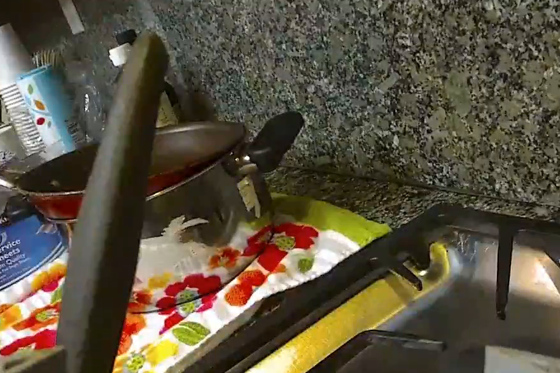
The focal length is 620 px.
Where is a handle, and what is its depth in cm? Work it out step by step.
Pixel: (107, 233)
Edges: (68, 256), (135, 268)
Size in pixels = sqrt((135 - 68)^2 + (268 - 256)^2) = 68 px
Actual size: about 1.8 cm
Depth = focal length * actual size / size in pixels = 620 * 1.8 / 68 = 16.4 cm
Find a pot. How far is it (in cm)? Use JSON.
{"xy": [209, 202], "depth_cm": 51.4}
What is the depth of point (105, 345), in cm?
15.9
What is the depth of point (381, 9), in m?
0.516
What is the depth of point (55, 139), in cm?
103.9
